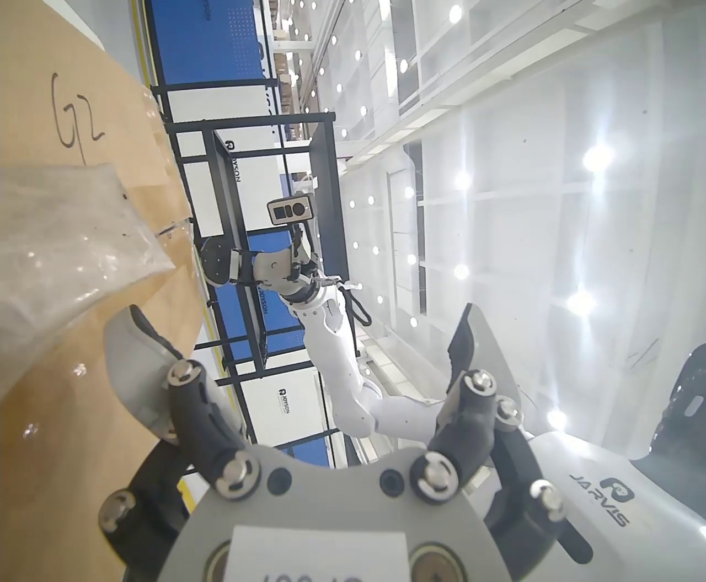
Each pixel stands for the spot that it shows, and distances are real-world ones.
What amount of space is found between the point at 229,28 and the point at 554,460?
138.28 inches

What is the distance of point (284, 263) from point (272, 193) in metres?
2.797

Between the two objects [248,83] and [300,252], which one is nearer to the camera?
[300,252]

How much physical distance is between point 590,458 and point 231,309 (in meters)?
3.108

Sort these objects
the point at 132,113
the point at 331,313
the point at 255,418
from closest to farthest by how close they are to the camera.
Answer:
the point at 132,113, the point at 331,313, the point at 255,418

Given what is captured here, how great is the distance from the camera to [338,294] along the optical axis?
0.470m

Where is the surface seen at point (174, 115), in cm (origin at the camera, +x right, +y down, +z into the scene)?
(-152.9, -168.9, 235.8)

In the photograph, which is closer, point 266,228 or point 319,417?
point 266,228

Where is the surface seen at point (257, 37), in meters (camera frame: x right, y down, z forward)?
(-0.747, -2.414, 2.310)

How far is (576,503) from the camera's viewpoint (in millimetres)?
271

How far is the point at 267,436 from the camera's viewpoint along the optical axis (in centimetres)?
364.6

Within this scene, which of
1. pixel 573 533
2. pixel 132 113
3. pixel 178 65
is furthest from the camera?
pixel 178 65

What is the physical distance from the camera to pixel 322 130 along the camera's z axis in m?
0.779

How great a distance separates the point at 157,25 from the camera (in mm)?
2087

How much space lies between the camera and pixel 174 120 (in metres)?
2.376

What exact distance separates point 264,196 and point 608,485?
3.072 meters

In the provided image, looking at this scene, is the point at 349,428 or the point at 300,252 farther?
the point at 349,428

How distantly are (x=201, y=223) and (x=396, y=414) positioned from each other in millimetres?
2804

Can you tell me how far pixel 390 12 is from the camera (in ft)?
12.188

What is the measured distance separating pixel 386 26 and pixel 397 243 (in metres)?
3.455

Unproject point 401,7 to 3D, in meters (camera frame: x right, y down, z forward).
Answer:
(0.955, -4.306, 3.633)

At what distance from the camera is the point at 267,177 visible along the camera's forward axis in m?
2.784

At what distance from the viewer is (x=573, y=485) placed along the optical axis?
287 mm
